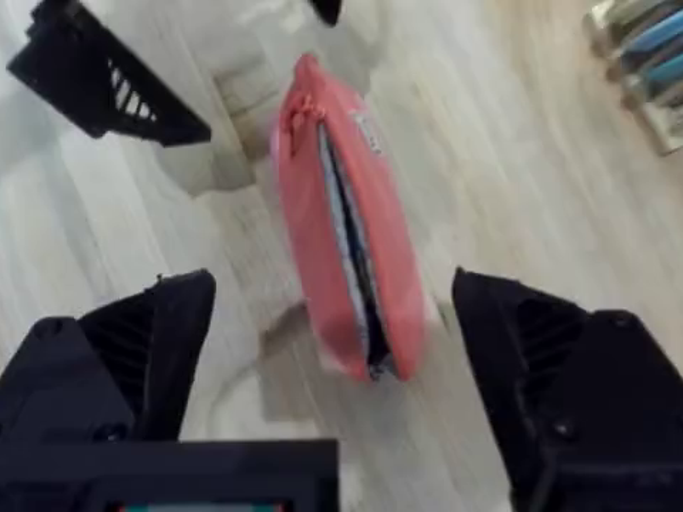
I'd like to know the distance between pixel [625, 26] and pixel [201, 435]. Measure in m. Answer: 0.434
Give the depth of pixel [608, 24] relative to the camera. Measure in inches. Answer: 15.7
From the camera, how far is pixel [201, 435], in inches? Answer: 15.7
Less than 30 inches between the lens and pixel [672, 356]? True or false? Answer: true
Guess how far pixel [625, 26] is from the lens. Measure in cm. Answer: 37.3
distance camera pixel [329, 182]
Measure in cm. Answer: 31.3
